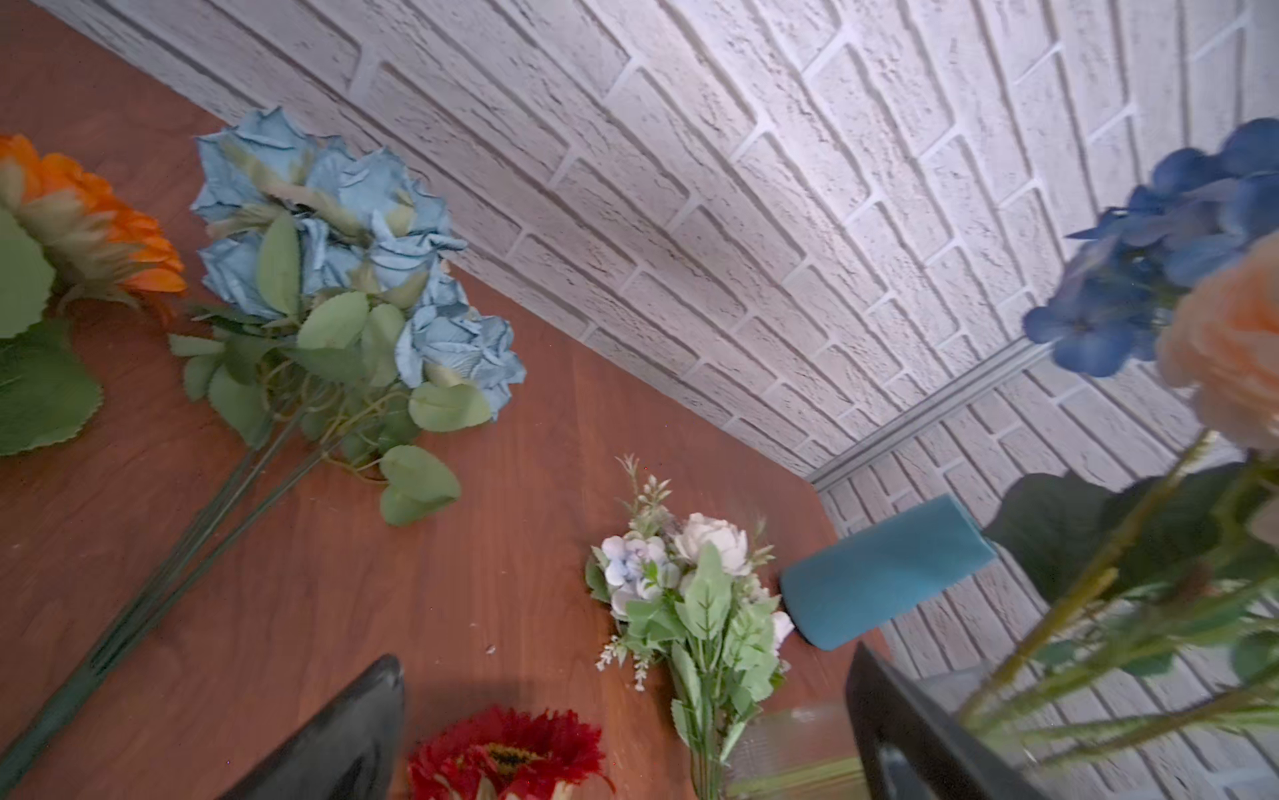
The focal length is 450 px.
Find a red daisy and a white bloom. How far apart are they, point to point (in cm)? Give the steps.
Red daisy: pixel (508, 748), depth ≈ 22.5 cm
White bloom: pixel (703, 529), depth ≈ 33.2 cm
Gap in the image plane ≈ 13.9 cm
Depth gap = 33.2 - 22.5 = 10.7 cm
Straight-line distance = √(gap in the image plane² + depth gap²) = √(13.9² + 10.7²) = 17.5 cm
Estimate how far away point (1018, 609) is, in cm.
64.2
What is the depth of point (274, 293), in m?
0.246
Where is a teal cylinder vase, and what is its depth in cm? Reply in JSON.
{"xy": [881, 571], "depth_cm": 48.6}
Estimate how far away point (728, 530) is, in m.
0.335
